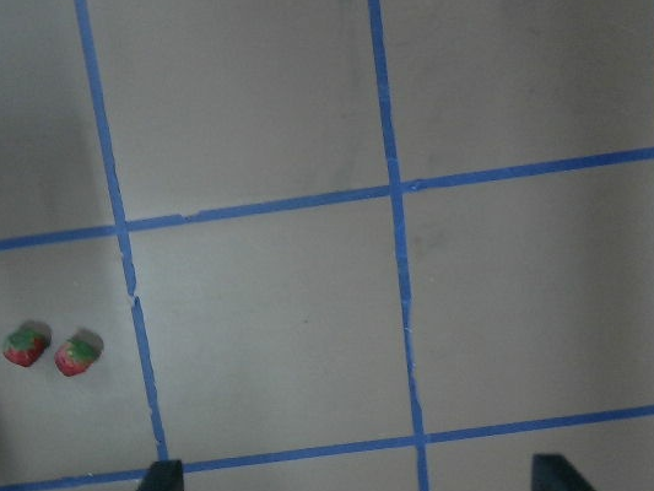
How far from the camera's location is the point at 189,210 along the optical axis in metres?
0.503

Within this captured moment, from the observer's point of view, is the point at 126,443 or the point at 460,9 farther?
the point at 126,443

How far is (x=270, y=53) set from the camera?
48.7 cm

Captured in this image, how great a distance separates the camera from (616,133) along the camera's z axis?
1.647ft

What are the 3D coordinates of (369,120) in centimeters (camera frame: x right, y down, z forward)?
(3.7, -10.7, 49.6)

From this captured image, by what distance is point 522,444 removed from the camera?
0.538m

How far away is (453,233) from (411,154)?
8.0cm

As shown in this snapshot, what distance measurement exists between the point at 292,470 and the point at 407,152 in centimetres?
31.6

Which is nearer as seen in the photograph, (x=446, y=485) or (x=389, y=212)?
(x=389, y=212)

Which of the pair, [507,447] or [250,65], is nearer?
[250,65]

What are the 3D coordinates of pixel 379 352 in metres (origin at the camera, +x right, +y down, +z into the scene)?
(0.049, 0.099, 0.524)

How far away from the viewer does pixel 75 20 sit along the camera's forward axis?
1.573 ft

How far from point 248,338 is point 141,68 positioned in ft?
0.833

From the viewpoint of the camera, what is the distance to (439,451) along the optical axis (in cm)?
53.8

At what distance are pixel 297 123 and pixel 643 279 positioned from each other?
340mm

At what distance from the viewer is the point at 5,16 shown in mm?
478

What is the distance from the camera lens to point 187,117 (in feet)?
1.615

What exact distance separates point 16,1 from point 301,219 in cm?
30.1

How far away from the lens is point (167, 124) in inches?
19.40

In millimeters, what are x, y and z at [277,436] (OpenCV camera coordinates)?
(-47, 181, 532)

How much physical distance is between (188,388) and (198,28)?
320mm
